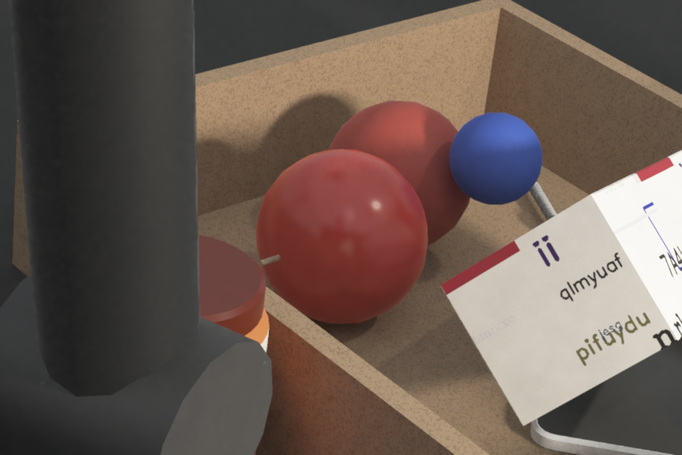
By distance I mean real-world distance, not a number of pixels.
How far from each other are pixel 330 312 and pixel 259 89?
0.461 feet

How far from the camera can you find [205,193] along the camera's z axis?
1.047 metres

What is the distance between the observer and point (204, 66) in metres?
1.200

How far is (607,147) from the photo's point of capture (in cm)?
109.3

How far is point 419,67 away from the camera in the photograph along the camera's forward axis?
110.7 centimetres

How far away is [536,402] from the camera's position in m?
0.851

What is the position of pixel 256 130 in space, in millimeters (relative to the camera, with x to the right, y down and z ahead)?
(-41, -47, 1050)

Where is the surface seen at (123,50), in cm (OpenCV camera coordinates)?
(-5.1, -4.2, 50.9)

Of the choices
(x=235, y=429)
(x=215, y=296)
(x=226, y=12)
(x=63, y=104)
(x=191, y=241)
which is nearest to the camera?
(x=63, y=104)

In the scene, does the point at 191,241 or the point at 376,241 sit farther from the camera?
the point at 376,241

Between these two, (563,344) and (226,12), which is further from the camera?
(226,12)

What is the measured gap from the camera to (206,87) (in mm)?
1014

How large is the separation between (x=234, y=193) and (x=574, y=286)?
269 mm

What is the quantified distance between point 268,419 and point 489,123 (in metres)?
0.195

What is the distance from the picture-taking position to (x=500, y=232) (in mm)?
1068

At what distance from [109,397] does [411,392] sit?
1.235ft

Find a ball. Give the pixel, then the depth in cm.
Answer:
[496,158], 97.4 cm

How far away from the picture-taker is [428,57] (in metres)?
1.108
